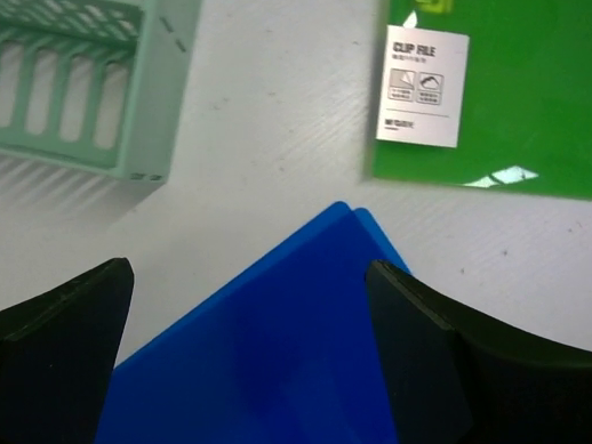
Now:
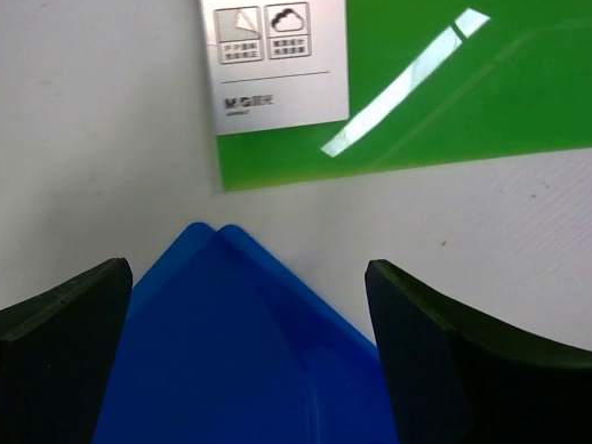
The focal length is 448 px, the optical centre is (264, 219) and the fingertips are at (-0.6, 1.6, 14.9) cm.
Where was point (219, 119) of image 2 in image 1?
[379, 129]
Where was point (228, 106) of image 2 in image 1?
[386, 123]
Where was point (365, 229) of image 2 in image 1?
[454, 230]
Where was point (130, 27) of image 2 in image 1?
[333, 73]
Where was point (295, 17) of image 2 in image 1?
[434, 82]
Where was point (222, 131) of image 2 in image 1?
[380, 137]
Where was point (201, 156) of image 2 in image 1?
[356, 157]
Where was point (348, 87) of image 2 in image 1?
[458, 128]
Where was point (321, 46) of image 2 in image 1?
[447, 101]
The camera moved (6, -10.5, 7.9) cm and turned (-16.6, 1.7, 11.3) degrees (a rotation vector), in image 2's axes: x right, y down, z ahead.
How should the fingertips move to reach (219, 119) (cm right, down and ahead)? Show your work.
Same point in image 1: (379, 129)
Lens distortion: small
Without the rotation = (379, 129) rotated by (16.6, -1.7, -11.3) degrees = (342, -40)
Parallax in y = -40 - 119 = -159 px
Pixels from centre = -40 - 219 = -259 px
Depth = (focal length * move down - pixels from centre * move ahead) / parallax = (448 * (-10.5) - (-259) * 7.9) / (-159) = (-4704 - (-2046.1)) / (-159) = -2657.9 / (-159) = 16.7 cm
Right of the camera = (x - centre x) * depth / focal length = (219 - 264) * 16.7 / 448 = -1.7 cm
Down from the camera = (y - centre y) * depth / focal length = (119 - 219) * 16.7 / 448 = -3.7 cm
Offset = (right, down, depth) - fingertips = (-1.7, -3.7, 16.7) - (-0.6, 1.6, 14.9) = (-1.1, -5.3, 1.8) cm
Would closing now pinch that exact spot? no
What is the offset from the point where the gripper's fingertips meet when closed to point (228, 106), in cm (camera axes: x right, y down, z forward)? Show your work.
Same point in image 1: (386, 123)
Lens distortion: small
Without the rotation = (386, 123) rotated by (16.6, -1.7, -11.3) degrees = (348, -49)
Parallax in y = -49 - 106 = -155 px
Pixels from centre = -49 - 219 = -268 px
Depth = (focal length * move down - pixels from centre * move ahead) / parallax = (448 * (-10.5) - (-268) * 7.9) / (-155) = (-4704 - (-2117.2)) / (-155) = -2586.8 / (-155) = 16.7 cm
Right of the camera = (x - centre x) * depth / focal length = (228 - 264) * 16.7 / 448 = -1.3 cm
Down from the camera = (y - centre y) * depth / focal length = (106 - 219) * 16.7 / 448 = -4.2 cm
Offset = (right, down, depth) - fingertips = (-1.3, -4.2, 16.7) - (-0.6, 1.6, 14.9) = (-0.7, -5.8, 1.8) cm
Would closing now pinch that exact spot? no
